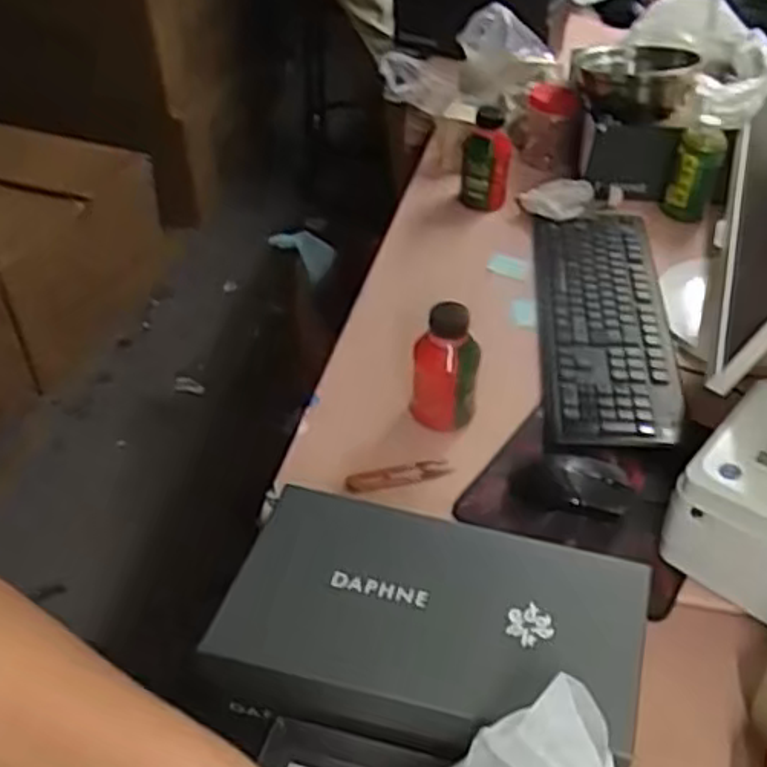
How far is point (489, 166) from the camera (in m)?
1.14
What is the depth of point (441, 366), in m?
0.82
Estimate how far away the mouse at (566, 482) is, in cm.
82.6
